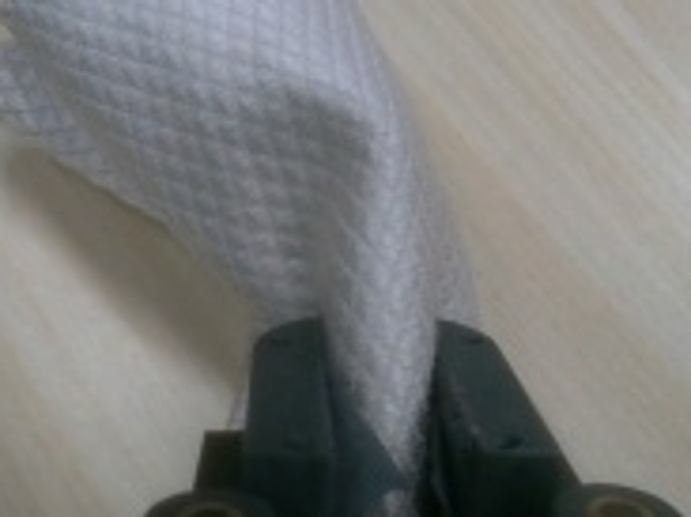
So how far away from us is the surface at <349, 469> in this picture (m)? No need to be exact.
0.08

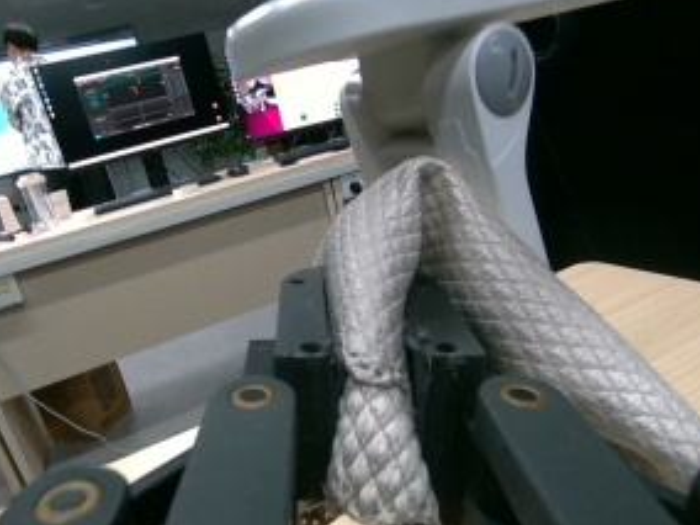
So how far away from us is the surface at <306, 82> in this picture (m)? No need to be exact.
2.07

